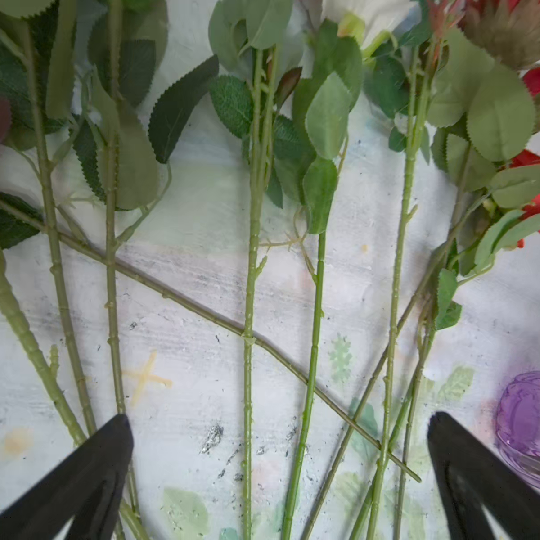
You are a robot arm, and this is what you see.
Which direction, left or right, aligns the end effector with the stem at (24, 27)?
Left.
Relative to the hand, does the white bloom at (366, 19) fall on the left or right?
Right.
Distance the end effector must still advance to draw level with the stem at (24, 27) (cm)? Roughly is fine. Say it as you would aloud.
Eleven centimetres.
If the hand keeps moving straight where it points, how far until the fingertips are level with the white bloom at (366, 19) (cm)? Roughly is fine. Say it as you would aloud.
Seventeen centimetres.
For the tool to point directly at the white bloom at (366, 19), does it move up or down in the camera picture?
Up.
